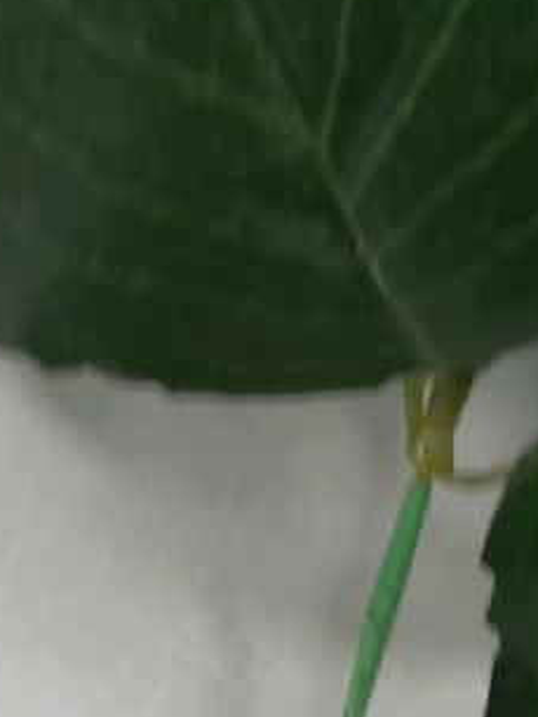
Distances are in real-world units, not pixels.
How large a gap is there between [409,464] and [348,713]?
0.046 meters

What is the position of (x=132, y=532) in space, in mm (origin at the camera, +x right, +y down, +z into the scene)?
(-20, 26, 141)

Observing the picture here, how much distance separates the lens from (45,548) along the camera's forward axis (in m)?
0.142

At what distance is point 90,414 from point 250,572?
34mm

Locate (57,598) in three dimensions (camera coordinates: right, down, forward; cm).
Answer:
(-3.2, 3.7, 14.5)

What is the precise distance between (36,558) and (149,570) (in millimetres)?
17

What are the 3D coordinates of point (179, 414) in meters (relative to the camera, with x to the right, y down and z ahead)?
(-0.013, 0.008, 0.135)

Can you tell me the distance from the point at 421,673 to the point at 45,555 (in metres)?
0.063

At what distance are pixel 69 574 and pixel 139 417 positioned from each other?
2.9cm

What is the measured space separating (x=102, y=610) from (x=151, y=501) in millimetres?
20

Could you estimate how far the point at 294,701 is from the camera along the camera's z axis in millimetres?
150

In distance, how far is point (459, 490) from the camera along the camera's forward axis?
0.450 ft

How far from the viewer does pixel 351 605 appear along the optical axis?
144 millimetres

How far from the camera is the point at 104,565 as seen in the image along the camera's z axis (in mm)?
143

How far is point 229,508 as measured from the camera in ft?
0.457

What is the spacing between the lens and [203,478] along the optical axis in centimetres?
13.8

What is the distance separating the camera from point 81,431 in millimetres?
136

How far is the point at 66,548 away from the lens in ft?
0.466
